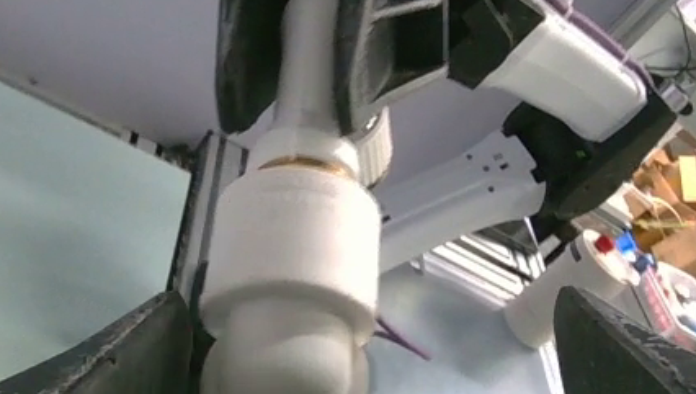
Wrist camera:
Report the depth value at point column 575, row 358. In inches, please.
4.7 in
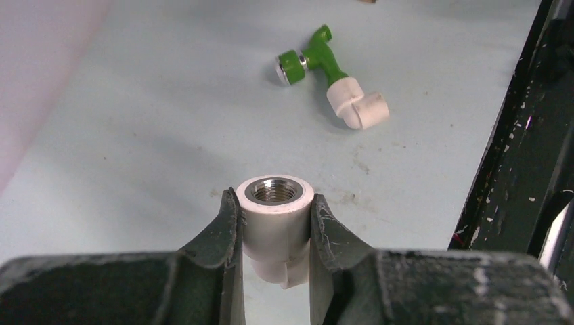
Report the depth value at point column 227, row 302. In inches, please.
2.4 in
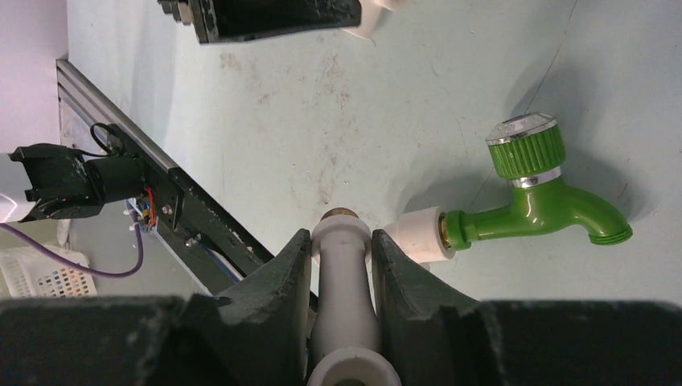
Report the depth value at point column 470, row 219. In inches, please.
8.9 in
